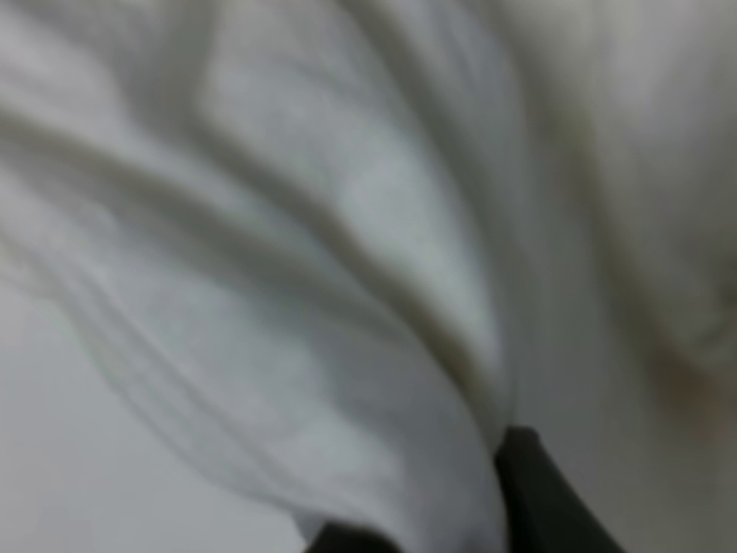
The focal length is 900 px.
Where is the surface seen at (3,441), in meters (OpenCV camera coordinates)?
(-0.101, 0.046, 0.260)

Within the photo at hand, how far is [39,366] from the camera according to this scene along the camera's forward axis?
0.841 ft

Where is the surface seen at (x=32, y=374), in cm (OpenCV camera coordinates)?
(-9.2, 2.7, 25.7)

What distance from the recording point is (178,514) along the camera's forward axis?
0.27 meters

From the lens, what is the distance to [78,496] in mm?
267

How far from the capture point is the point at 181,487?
271 millimetres

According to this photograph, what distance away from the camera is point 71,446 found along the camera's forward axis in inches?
10.36

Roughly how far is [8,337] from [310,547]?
18.4cm

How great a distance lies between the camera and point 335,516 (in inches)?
3.90

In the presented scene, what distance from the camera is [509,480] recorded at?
0.10 meters

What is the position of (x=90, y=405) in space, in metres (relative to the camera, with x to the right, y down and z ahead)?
(-0.078, 0.036, 0.261)

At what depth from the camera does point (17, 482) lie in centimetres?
26.3

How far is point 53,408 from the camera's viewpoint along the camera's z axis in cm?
26.0
